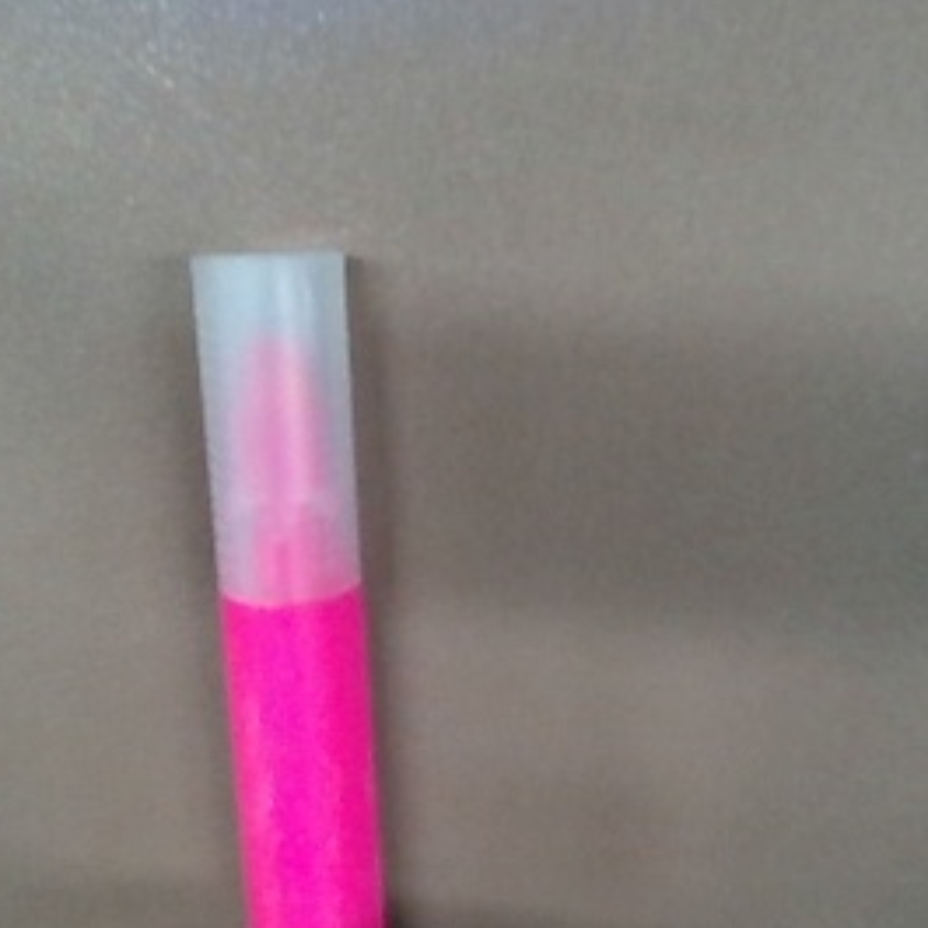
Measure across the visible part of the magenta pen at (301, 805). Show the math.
Physical size ≈ 1.5 cm
Edge pixels: (238, 810), (378, 801)
Apparent size = √((378 − 238)² + (810 − 801)²) = 140 px
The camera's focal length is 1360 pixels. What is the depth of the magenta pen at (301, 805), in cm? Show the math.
Distance = focal length × physical size ÷ apparent size = 1360 × 1.5 ÷ 140 = 14.6 cm
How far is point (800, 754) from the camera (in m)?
0.150
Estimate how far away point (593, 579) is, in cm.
14.5
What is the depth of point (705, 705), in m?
0.148
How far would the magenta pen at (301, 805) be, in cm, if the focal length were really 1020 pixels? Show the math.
Distance = focal length × physical size ÷ apparent size = 1020 × 1.5 ÷ 140 = 10.9 cm
